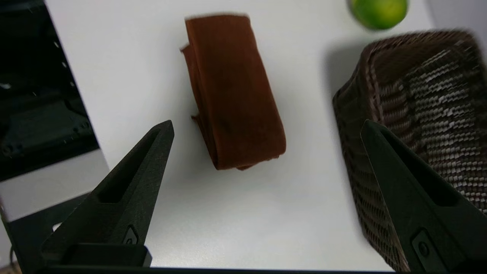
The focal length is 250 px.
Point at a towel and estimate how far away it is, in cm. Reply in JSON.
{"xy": [234, 91], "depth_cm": 28.5}
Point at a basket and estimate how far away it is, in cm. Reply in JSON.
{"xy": [418, 99], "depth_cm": 39.5}
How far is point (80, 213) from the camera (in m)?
0.072
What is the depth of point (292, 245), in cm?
33.2
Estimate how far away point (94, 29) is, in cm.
27.7
